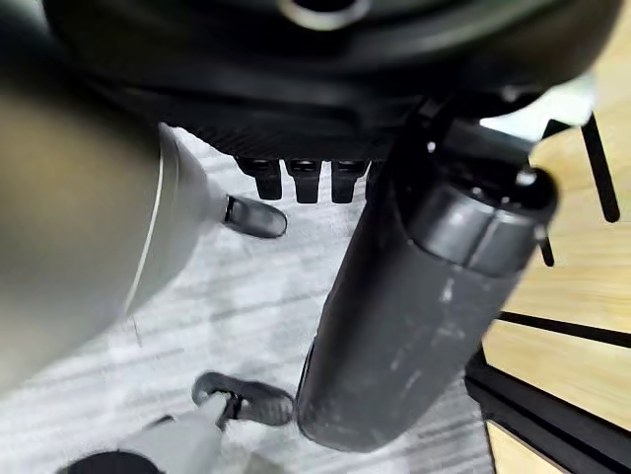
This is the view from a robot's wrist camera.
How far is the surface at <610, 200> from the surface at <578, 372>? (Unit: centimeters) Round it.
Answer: 22 centimeters.
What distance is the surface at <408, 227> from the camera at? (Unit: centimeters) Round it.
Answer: 5 centimeters.
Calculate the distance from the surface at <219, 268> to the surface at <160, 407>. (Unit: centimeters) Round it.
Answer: 29 centimeters.
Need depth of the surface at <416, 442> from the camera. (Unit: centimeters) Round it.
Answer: 64 centimeters.
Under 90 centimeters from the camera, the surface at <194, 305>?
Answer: Yep.
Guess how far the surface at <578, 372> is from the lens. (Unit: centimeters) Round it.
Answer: 37 centimeters.
